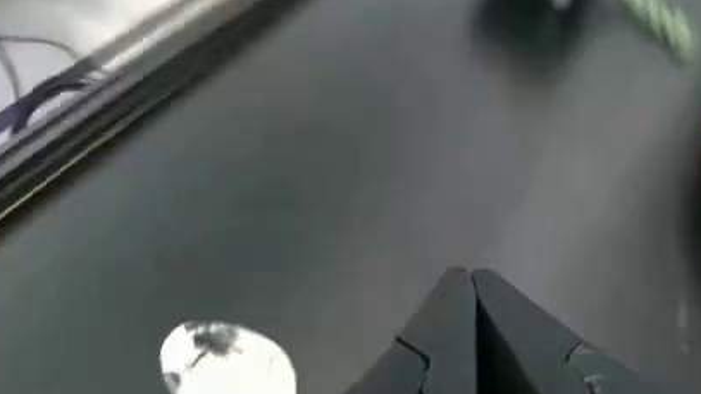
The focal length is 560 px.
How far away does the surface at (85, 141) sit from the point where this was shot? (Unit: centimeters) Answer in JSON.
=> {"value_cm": 34.4}
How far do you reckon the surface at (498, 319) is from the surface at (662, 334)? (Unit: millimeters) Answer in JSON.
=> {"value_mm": 217}
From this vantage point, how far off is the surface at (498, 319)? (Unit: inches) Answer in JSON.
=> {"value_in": 3.2}
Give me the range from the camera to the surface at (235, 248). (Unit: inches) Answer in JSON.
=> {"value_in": 11.7}
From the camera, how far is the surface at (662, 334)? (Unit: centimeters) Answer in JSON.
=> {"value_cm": 25.0}
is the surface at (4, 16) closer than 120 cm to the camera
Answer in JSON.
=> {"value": false}
